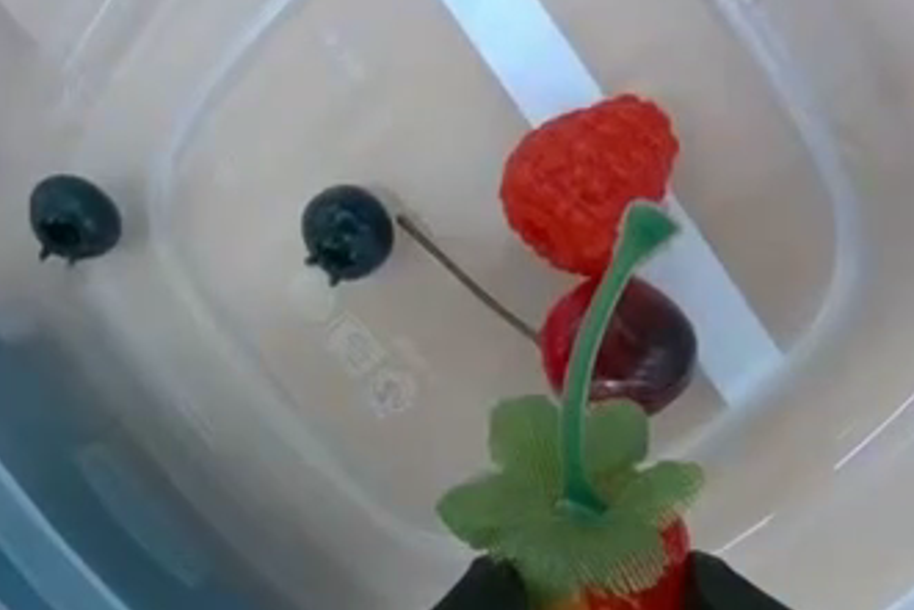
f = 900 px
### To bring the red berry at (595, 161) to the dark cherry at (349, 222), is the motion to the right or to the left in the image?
Left

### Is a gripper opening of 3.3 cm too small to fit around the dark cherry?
No

